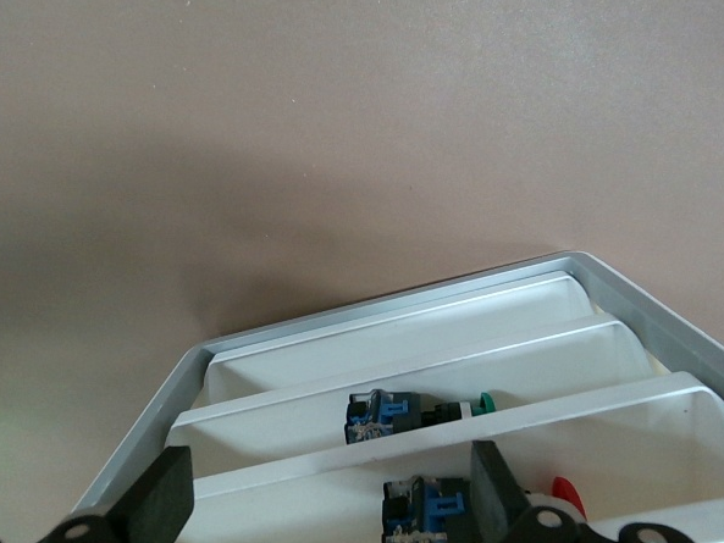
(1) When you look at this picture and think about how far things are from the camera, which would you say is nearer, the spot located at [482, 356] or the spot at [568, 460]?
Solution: The spot at [568, 460]
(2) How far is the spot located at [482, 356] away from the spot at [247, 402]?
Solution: Roughly 0.131 m
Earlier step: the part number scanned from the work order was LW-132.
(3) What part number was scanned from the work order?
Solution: Part number LW-132
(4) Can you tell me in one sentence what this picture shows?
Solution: A robot gripper's black fingers are over a grey-framed container with white compartments, two of which hold blue and black switch-like parts, one with a green end and one with a red end, against a plain brownish surface.
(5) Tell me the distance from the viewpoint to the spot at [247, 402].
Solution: Roughly 0.262 m
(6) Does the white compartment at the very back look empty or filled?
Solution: The compartment at the very back looks empty.
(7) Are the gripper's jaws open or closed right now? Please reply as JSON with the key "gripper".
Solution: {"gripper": "open"}
